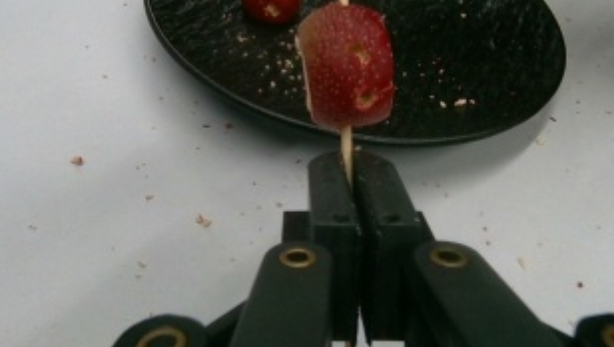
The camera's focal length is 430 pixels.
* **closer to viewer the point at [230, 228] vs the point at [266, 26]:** The point at [230, 228].
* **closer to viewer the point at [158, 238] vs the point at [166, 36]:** The point at [158, 238].
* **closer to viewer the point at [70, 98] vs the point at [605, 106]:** The point at [70, 98].
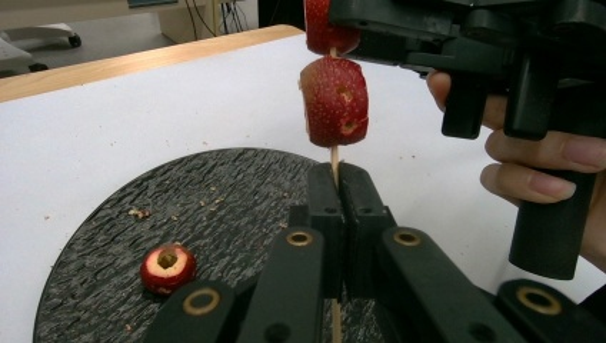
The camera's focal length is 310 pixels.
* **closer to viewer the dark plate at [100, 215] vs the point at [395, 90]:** The dark plate at [100, 215].
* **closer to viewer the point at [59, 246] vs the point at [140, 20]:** The point at [59, 246].
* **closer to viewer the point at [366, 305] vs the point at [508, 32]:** The point at [508, 32].
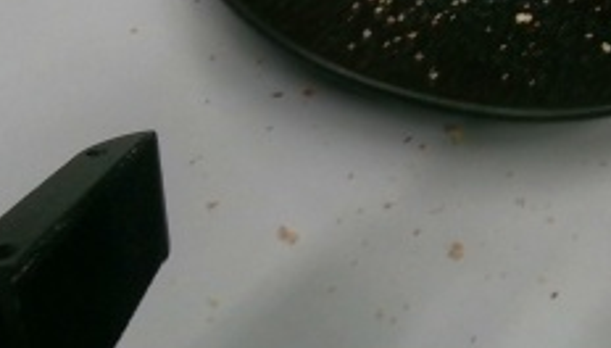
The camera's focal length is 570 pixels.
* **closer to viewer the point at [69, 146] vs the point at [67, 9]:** The point at [69, 146].
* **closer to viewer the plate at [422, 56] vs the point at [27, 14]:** The plate at [422, 56].
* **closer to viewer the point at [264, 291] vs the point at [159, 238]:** The point at [159, 238].
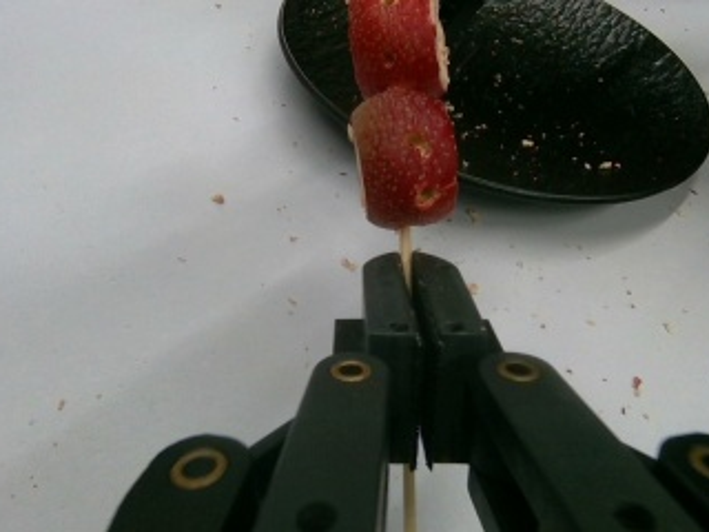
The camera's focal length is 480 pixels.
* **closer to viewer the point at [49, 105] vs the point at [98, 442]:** The point at [98, 442].
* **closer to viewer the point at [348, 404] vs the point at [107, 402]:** The point at [348, 404].
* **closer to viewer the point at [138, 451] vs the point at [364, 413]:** The point at [364, 413].
